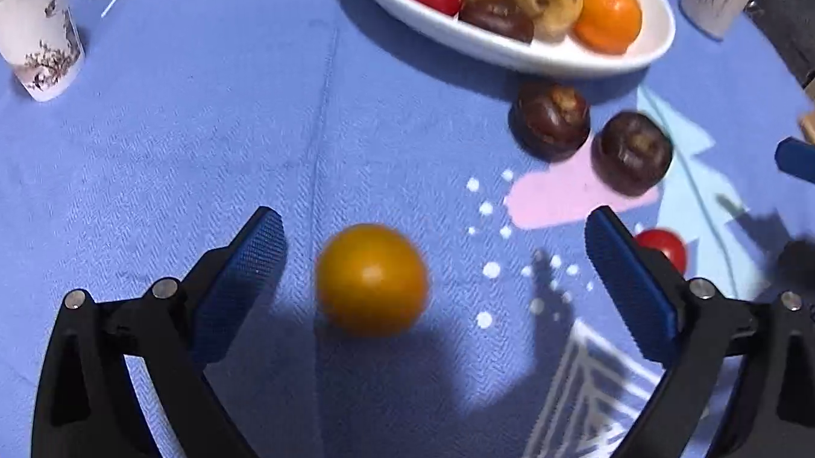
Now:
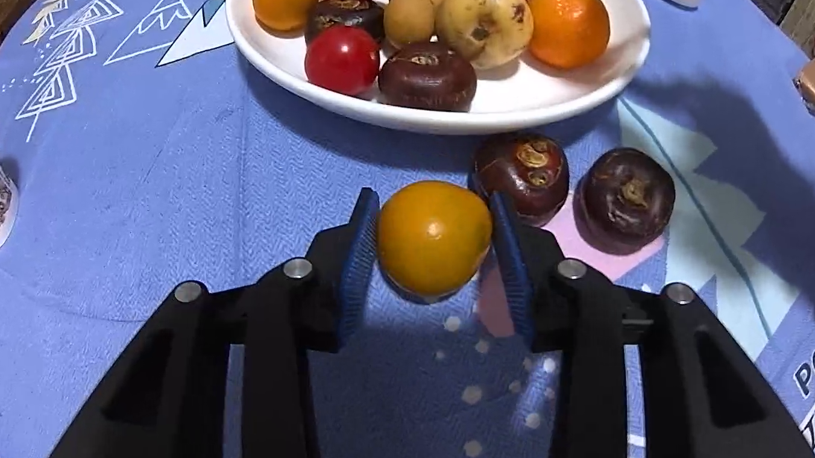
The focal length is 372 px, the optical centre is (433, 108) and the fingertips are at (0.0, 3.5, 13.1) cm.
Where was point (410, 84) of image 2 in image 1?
[485, 22]
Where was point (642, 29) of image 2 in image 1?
[667, 33]
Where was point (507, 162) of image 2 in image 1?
[545, 101]
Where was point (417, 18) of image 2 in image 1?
out of view
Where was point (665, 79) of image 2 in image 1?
[681, 85]
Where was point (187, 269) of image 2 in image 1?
[265, 131]
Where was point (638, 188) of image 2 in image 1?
[645, 140]
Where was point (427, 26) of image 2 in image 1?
out of view
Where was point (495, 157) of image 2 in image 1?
[536, 97]
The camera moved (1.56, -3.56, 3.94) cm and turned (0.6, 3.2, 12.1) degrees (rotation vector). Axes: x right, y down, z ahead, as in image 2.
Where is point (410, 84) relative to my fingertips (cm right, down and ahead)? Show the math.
Match in image 1: (485, 22)
Lens distortion: small
With the camera's turn undone = (485, 22) rotated by (-0.6, -3.2, -12.1) degrees = (445, 20)
Shift in y = 20 - 84 = -64 px
Pixels from centre = 20 - 108 = -88 px
Depth = (focal length * move down - pixels from centre * move ahead) / shift = (372 * (-3.56) - (-88) * 3.94) / (-64) = (-1324.32 - (-346.72)) / (-64) = -977.6 / (-64) = 15.3 cm
Right of the camera = (x - centre x) * depth / focal length = (410 - 433) * 15.3 / 372 = -0.9 cm
Down from the camera = (y - centre y) * depth / focal length = (84 - 108) * 15.3 / 372 = -1.0 cm
From the fingertips = (right, down, depth) - fingertips = (-0.9, -1.0, 15.3) - (0.0, 3.5, 13.1) = (-0.9, -4.5, 2.2) cm
Between the fingers? no
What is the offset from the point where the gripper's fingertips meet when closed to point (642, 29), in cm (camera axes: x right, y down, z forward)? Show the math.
Match in image 1: (667, 33)
Lens distortion: too large to triangulate
Depth ~ 18.0 cm
Right of the camera ~ 11.6 cm
Down from the camera ~ -4.4 cm
From the fingertips = (right, down, depth) - fingertips = (11.6, -4.4, 18.0) - (0.0, 3.5, 13.1) = (11.6, -7.9, 4.9) cm
Between the fingers? no
